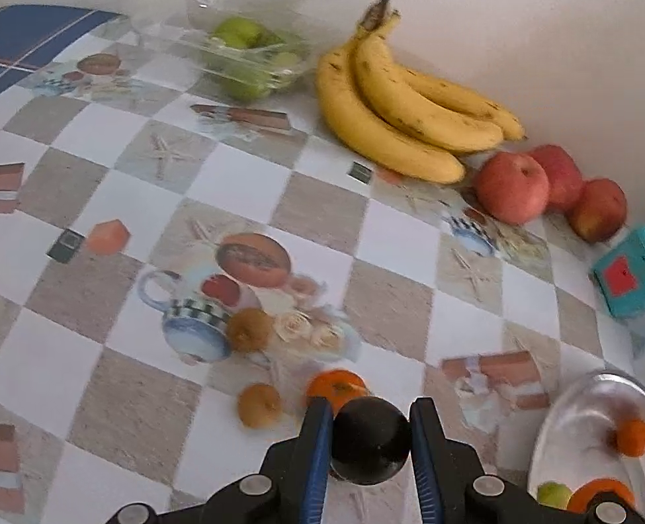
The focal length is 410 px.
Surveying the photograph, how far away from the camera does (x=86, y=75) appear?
334 mm

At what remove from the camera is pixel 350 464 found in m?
0.106

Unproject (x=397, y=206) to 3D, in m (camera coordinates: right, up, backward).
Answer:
(0.062, 0.047, -0.334)

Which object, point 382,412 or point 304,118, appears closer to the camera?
point 382,412

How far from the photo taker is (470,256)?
330 mm

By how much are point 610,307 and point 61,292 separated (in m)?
0.498

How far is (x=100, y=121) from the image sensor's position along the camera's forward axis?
0.968ft

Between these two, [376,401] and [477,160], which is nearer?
[376,401]

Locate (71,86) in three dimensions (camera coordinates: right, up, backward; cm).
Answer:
(-24.7, 17.5, -31.6)

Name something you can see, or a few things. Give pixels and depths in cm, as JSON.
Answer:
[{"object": "black fruit", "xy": [370, 444], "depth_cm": 10.4}, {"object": "table", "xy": [29, 325], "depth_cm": 20.2}]

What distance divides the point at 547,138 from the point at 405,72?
212 millimetres

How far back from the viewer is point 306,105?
390mm

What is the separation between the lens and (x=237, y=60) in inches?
12.39

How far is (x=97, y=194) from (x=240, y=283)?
130mm

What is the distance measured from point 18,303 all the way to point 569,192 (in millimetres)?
502

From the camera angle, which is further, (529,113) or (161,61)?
(529,113)

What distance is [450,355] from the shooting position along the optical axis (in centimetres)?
27.3

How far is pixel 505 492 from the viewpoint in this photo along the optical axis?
63 millimetres
